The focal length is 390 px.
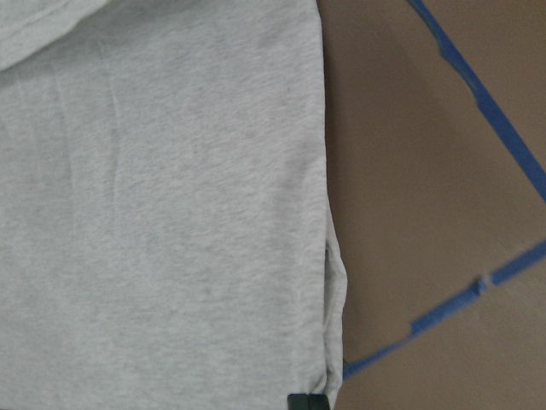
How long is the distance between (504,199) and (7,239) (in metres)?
0.347

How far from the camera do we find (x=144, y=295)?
0.269 metres

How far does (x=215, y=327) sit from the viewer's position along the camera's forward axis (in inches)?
9.75

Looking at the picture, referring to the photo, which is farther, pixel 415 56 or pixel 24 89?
pixel 24 89

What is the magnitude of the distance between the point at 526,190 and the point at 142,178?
25.2 cm

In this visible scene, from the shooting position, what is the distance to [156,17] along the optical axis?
0.854 ft

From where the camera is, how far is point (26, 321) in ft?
0.952

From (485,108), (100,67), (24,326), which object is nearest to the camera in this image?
(485,108)

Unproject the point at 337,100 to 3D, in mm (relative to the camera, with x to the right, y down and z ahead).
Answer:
(41, -67, 256)

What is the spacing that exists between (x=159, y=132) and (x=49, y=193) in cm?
9.4

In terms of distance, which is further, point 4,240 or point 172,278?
point 4,240

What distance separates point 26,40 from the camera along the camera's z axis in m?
0.271

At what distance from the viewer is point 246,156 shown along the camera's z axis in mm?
258

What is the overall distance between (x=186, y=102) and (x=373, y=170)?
13.2 centimetres

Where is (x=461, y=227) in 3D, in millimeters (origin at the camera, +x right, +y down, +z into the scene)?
(122, 16, 258)

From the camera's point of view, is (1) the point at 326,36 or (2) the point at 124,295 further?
(2) the point at 124,295

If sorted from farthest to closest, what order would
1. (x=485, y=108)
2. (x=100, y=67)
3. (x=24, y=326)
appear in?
1. (x=24, y=326)
2. (x=100, y=67)
3. (x=485, y=108)

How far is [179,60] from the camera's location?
0.262m

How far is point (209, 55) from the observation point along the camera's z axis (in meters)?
0.259

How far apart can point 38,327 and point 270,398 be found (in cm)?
18.4

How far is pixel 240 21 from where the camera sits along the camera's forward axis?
255 mm

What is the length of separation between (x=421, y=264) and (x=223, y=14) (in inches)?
8.22

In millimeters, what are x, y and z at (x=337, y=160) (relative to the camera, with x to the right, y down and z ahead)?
(42, -29, 260)
